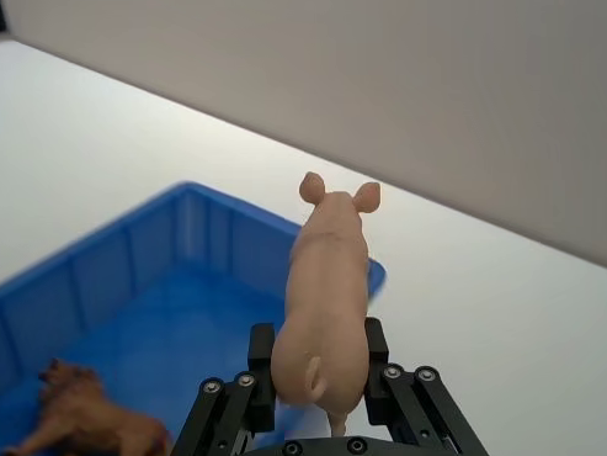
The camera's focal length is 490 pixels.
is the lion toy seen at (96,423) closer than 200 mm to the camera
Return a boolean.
false
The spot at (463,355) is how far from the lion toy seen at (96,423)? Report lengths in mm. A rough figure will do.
258
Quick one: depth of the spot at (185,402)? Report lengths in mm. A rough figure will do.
304
